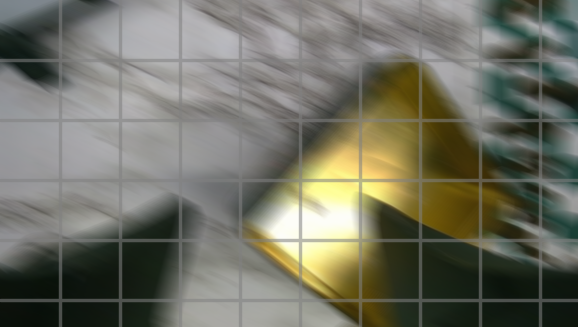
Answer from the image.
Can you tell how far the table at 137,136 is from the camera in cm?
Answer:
Approx. 20.7 cm
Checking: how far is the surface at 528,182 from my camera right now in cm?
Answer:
Approx. 32.6 cm
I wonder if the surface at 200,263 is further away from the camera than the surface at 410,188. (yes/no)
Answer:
No
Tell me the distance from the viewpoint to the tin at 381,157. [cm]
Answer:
Approx. 26.5 cm
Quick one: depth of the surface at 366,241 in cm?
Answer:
Approx. 27.7 cm
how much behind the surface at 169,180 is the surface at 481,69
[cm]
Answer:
Approx. 6.7 cm
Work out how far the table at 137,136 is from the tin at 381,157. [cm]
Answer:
Approx. 19.9 cm
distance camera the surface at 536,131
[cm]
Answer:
Approx. 26.6 cm
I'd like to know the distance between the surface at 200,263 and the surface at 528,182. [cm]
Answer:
Approx. 35.4 cm
